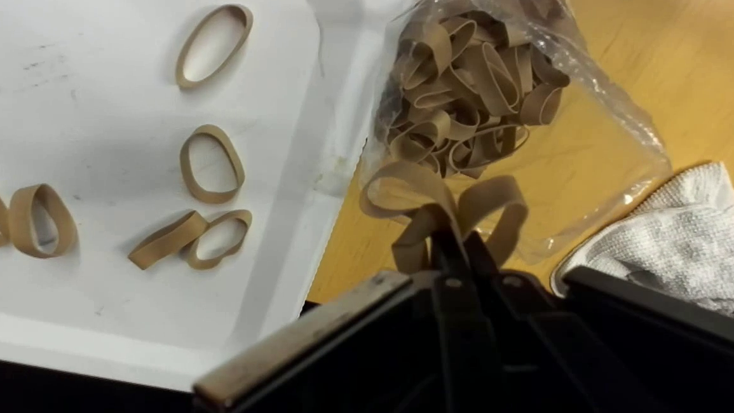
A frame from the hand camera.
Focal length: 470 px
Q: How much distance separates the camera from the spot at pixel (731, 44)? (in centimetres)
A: 44.0 cm
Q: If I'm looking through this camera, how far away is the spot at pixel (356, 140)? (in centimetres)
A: 29.2 cm
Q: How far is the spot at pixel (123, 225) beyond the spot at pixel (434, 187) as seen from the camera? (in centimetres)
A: 15.2 cm
